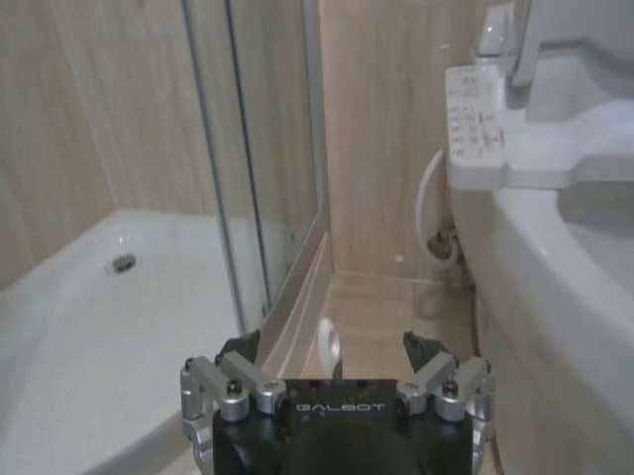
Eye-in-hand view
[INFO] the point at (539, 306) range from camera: 33.3 cm
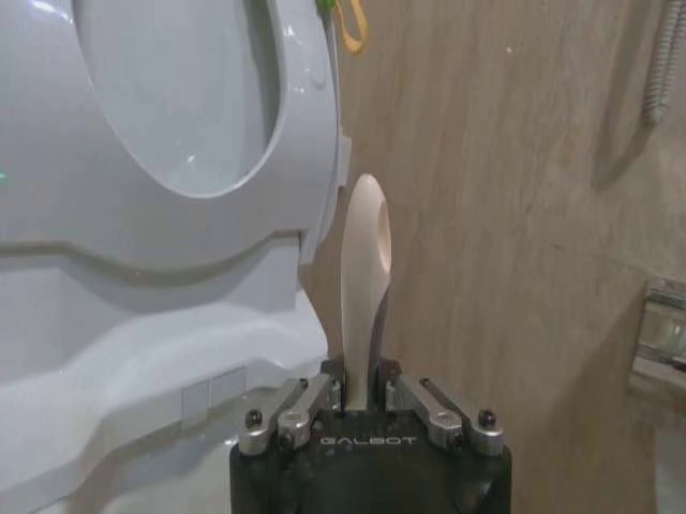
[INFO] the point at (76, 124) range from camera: 25.3 cm
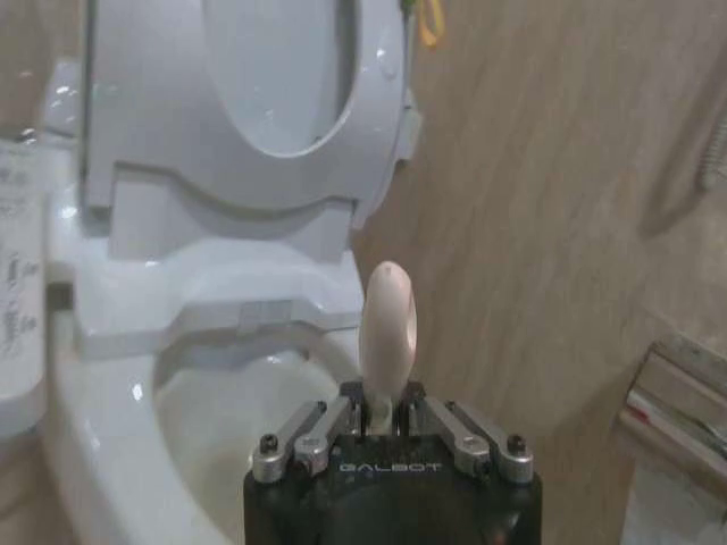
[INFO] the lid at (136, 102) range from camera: 33.7 cm
